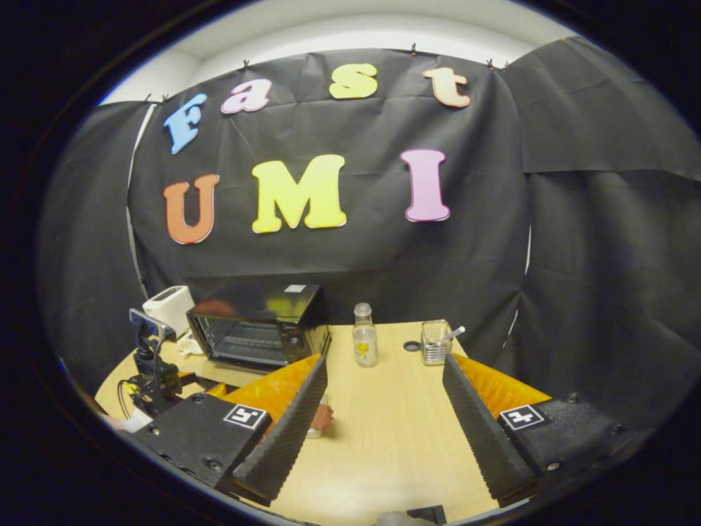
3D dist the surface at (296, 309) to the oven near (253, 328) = 23.8 cm.
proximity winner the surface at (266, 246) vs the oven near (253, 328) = The oven near (253, 328).
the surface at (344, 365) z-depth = 55.1 cm.
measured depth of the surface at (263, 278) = 85.1 cm.
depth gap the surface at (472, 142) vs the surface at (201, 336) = 20.4 cm.
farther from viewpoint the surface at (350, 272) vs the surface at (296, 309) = The surface at (350, 272).
